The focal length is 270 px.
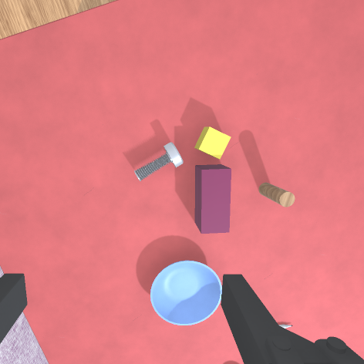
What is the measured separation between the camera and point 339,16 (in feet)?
1.448

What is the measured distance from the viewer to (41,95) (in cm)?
39.8

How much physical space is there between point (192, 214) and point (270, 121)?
19.5 cm

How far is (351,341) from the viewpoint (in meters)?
0.562

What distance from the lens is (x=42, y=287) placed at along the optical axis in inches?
17.79

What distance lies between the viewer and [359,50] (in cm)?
45.6

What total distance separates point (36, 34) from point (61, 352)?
53.8cm

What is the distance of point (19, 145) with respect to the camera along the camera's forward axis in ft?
1.330

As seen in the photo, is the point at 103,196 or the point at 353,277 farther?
the point at 353,277

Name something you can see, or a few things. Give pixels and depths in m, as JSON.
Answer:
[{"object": "cylinder", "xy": [277, 194], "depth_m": 0.414}, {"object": "bowl", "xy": [186, 292], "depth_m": 0.488}, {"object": "bolt", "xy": [161, 162], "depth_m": 0.413}, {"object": "block", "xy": [212, 198], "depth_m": 0.412}]

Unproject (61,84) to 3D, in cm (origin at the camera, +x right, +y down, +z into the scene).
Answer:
(-18.1, -14.5, 39.9)

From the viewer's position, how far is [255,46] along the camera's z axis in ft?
1.415

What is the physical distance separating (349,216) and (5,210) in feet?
1.920

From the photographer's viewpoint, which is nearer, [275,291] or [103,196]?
[103,196]

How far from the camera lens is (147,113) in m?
0.425

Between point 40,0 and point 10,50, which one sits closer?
point 10,50

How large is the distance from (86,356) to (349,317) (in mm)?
506

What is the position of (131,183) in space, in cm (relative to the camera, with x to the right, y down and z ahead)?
(-8.3, 0.3, 44.2)
